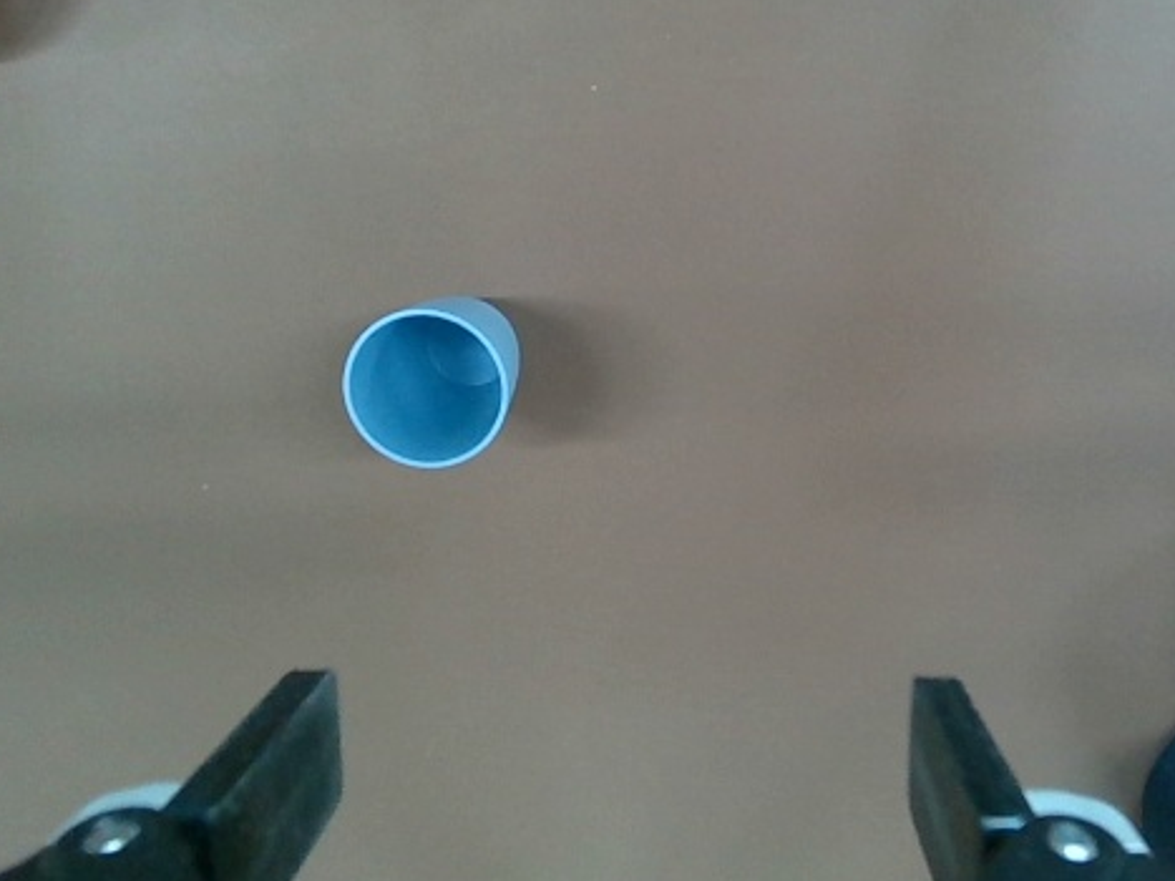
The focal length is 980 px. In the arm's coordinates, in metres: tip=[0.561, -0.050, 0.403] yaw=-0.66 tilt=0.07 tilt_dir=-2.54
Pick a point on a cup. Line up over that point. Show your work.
Cup: pixel (431, 373)
Going straight down, the gripper lands at: (687, 321)
Offset right in the image ≈ -0.145 m
Offset up in the image ≈ -0.025 m
Image right, in the arm's axes = (cos(yaw), sin(yaw)) = (cos(-0.66), sin(-0.66)) = (0.790, -0.613)
Image up, in the arm's axes = (-sin(yaw), cos(yaw)) = (0.613, 0.790)
Move = offset right × image right + offset up × image up = -0.145 × (0.790, -0.613) + (-0.025) × (0.613, 0.790) = (-0.130, 0.069) m
New position = tip + move = (0.561, -0.050) + (-0.130, 0.069) = (0.431, 0.019) m
Distance to move = √((-0.130)² + 0.069²) = 0.147 m
Already lined up (within 0.02 m)? 0.147 ≥ 0.02, so no
